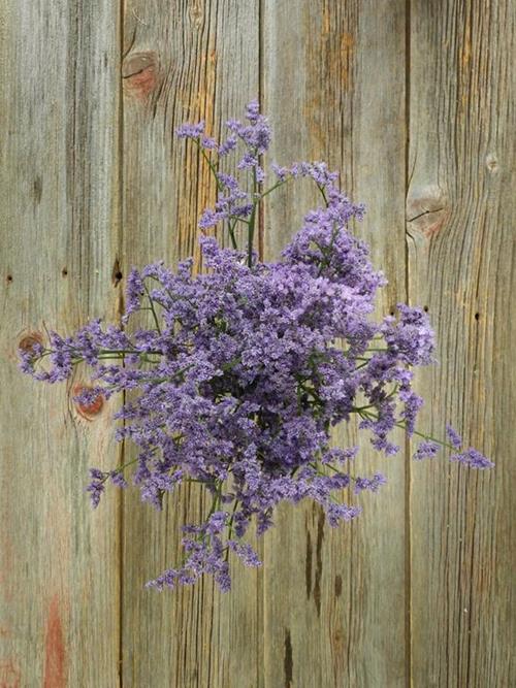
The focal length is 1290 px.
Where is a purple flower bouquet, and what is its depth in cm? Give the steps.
Pixel: (255, 362)
Opposite edges: (193, 581), (309, 164)
Span in pixels = √((309 - 193)² + (581 - 164)²) = 433 px
Actual span ≈ 36.4 cm
Distance = focal length × actual span / span in pixels = 1290 × 36.4 / 433 = 108.4 cm
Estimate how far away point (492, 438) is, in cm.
134.3
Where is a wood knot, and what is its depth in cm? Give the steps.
Pixel: (426, 210)
Opposite edges: (420, 234), (433, 185)
Span in pixels = √((433 - 420)² + (234 - 185)²) = 51 px
Actual span ≈ 5.4 cm
Distance = focal length × actual span / span in pixels = 1290 × 5.4 / 51 = 136.6 cm
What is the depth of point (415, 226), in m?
1.345
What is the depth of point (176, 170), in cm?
134.9
